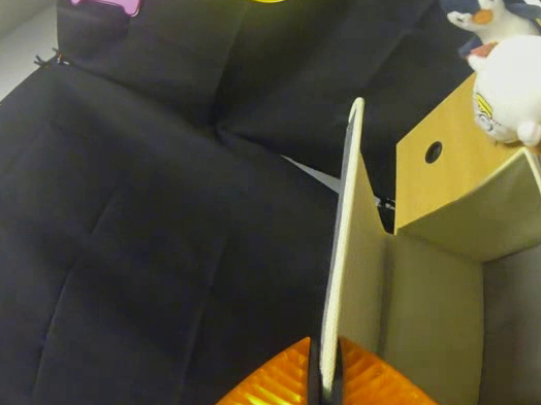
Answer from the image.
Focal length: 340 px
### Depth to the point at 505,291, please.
319 millimetres.

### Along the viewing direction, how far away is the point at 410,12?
602 millimetres.

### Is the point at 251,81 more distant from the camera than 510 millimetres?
Yep.

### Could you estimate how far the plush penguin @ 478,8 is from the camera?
351 millimetres.

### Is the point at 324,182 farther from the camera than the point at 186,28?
Yep.

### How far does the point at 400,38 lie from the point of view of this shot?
670 millimetres.

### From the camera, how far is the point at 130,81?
1032 millimetres.

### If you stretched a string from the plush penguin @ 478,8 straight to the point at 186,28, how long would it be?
745 millimetres.

